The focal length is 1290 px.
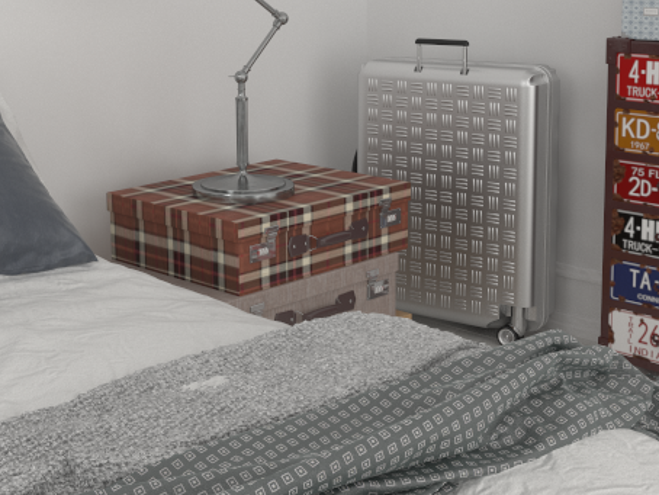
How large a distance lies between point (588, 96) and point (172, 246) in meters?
1.37

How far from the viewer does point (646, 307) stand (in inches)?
140

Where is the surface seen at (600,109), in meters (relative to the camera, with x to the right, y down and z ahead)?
(0.78, -0.40, 3.84)

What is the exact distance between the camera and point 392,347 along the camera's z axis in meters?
2.16

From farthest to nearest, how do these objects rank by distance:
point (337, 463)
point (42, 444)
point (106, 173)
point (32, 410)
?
1. point (106, 173)
2. point (32, 410)
3. point (42, 444)
4. point (337, 463)

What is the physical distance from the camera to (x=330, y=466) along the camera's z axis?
5.31 ft

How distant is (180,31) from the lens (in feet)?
12.3

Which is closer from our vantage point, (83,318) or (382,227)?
(83,318)

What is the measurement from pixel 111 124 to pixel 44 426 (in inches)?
75.6

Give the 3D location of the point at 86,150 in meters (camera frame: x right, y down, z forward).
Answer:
(-0.68, -0.27, 3.58)

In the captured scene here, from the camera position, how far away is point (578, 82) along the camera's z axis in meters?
3.87

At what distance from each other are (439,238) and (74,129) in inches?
45.6

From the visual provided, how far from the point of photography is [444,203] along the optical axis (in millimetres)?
3921

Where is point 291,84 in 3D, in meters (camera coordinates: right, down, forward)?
(-0.12, -0.52, 4.15)

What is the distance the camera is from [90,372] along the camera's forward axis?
80.5 inches

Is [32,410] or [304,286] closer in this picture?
[32,410]

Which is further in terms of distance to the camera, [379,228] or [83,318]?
[379,228]

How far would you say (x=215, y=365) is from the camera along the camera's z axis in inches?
81.6

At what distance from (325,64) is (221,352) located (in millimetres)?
2290

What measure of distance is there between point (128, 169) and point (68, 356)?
5.46 ft

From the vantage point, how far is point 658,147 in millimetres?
3428

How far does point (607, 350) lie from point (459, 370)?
0.82 ft

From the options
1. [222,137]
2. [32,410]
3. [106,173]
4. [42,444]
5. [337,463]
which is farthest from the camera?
[222,137]
